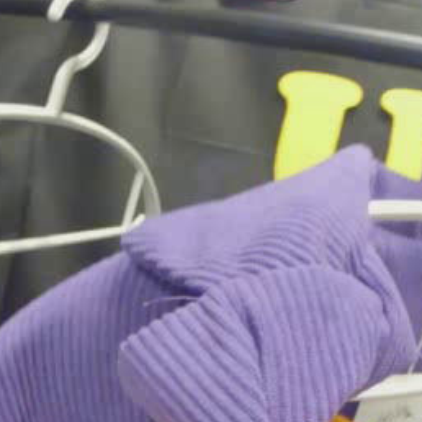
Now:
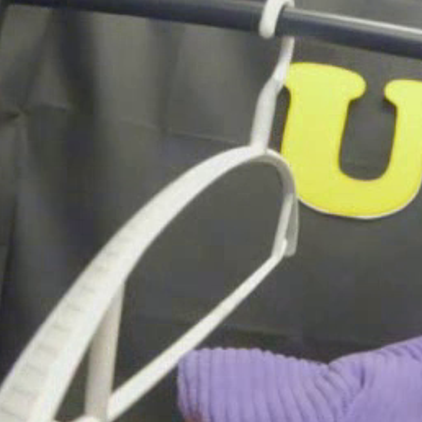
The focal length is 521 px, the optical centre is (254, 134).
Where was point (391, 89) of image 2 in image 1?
[388, 98]
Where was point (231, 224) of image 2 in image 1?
hidden
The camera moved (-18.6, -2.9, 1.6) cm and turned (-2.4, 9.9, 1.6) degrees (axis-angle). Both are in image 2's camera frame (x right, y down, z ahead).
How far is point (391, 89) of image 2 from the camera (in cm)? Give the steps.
Same point in image 1: (388, 98)
Lens distortion: too large to triangulate
Depth ~ 99.3 cm
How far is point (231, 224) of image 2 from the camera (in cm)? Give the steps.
Same point in image 1: hidden, so can't triangulate
Depth ~ 93.7 cm
